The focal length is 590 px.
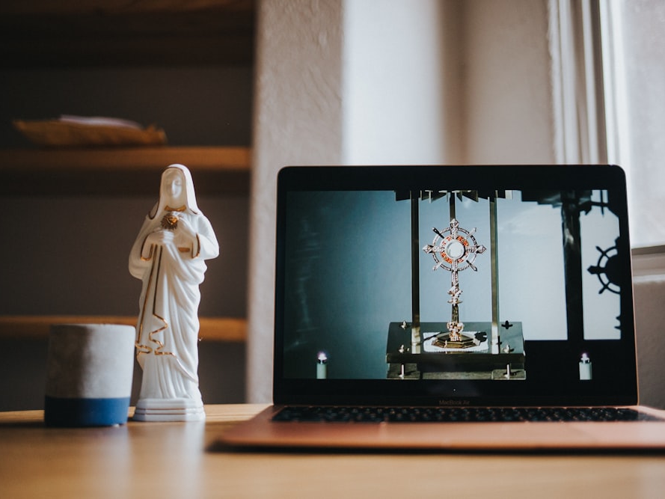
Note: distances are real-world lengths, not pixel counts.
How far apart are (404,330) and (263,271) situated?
16.5 inches

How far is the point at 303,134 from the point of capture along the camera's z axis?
112cm

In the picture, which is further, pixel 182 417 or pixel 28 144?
pixel 28 144

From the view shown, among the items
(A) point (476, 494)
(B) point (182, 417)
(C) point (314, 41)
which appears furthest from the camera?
(C) point (314, 41)

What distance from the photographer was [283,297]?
76cm

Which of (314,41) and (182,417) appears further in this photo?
(314,41)

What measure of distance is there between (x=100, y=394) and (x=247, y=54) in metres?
0.86

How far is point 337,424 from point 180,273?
295 mm

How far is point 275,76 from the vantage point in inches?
45.0

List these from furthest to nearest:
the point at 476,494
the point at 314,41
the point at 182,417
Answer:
the point at 314,41 → the point at 182,417 → the point at 476,494

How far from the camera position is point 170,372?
0.73m

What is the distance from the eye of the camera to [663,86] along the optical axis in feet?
3.51

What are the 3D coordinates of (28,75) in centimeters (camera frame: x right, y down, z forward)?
(-69, -40, 136)

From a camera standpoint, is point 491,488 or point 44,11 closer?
point 491,488

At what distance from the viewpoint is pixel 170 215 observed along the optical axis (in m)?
0.78

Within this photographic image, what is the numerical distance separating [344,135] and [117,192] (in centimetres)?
53

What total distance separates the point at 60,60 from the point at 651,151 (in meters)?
1.24

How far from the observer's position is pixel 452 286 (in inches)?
29.5

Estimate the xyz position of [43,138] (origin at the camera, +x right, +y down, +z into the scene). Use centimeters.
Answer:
(-54, -21, 112)

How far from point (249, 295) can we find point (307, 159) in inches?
11.0

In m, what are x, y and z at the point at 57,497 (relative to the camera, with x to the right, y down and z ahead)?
(-0.17, 0.16, 0.37)

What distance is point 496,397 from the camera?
2.35 feet

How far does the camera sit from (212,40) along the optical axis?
123cm
